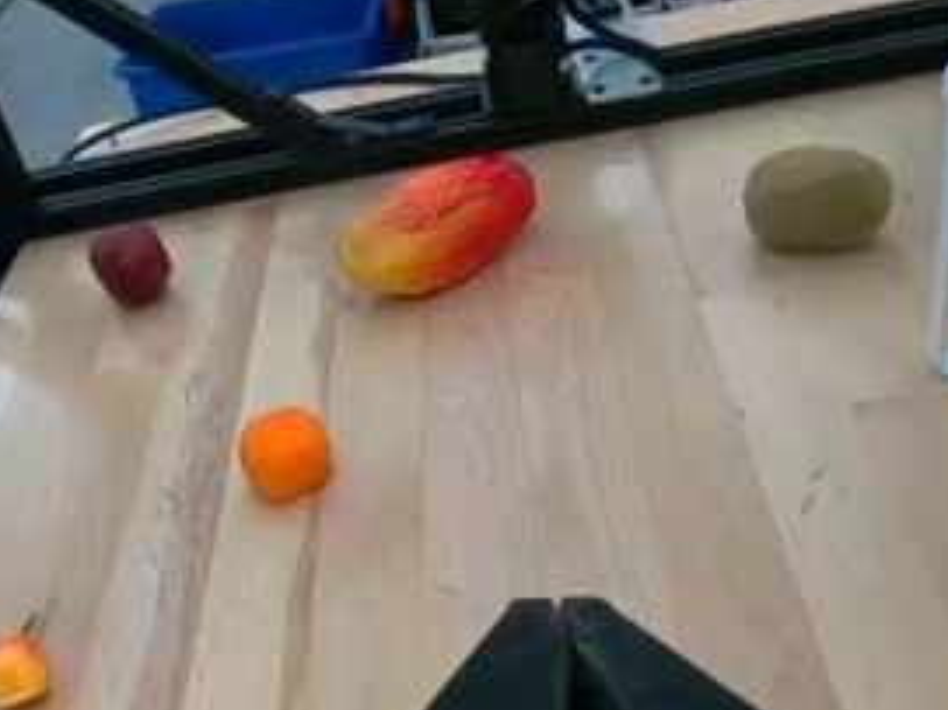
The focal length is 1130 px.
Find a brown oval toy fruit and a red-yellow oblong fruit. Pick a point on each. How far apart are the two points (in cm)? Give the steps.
Brown oval toy fruit: at (131, 264), depth: about 65.7 cm
Red-yellow oblong fruit: at (449, 218), depth: about 60.2 cm
Difference in the image plane: about 18.6 cm
Depth difference = 65.7 - 60.2 = 5.5 cm
Distance = sqrt(difference in the image plane^2 + depth difference^2) = sqrt(18.6^2 + 5.5^2) = 19.4 cm
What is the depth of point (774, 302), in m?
0.554
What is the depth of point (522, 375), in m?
0.547
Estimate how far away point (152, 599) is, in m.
0.477
